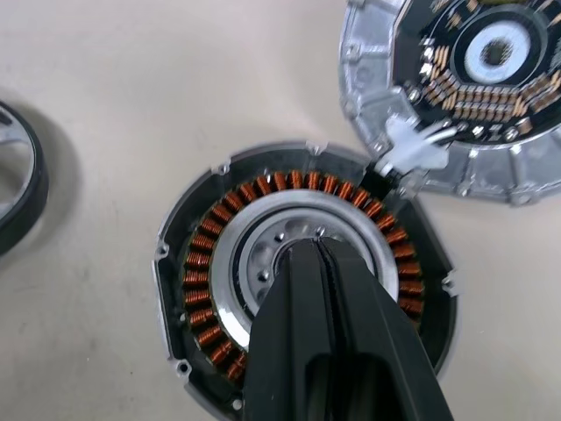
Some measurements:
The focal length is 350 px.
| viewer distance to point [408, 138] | 4.5 in |
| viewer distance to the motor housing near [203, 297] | 4.1 in |
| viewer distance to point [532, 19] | 3.7 in |
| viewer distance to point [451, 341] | 3.8 in |
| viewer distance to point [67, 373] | 4.4 in |
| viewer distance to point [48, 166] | 5.5 in |
